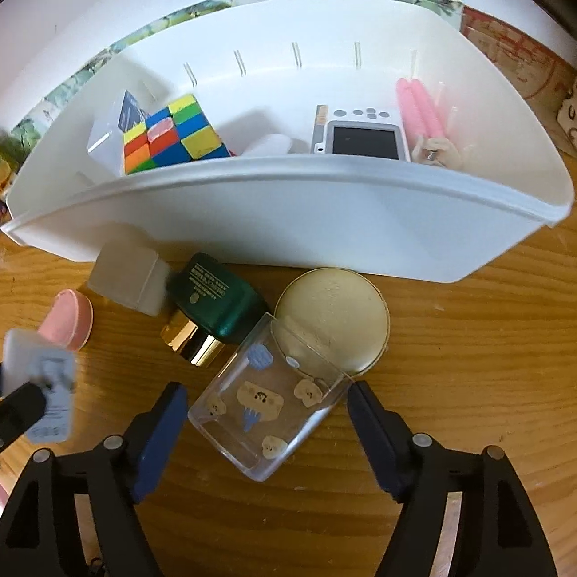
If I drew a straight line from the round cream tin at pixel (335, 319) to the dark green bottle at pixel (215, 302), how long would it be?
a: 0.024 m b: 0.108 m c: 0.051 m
c
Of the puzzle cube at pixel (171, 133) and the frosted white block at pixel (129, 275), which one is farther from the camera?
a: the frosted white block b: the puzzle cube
b
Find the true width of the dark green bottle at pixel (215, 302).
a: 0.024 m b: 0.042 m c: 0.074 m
b
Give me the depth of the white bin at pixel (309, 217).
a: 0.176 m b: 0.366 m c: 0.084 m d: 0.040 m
c
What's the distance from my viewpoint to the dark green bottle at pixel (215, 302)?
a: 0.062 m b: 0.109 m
b
